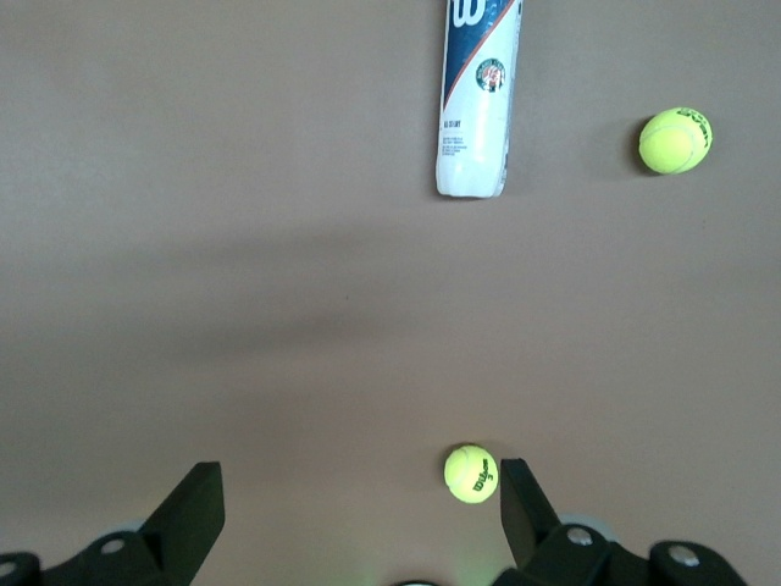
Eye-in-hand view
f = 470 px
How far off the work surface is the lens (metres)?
0.559 metres
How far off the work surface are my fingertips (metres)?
0.416 metres
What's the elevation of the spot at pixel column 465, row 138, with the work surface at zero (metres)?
0.067 metres
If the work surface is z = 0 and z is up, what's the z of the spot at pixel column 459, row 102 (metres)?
0.064 metres
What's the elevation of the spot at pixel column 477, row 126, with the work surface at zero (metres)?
0.070 metres
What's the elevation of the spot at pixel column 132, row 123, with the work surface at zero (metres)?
0.000 metres
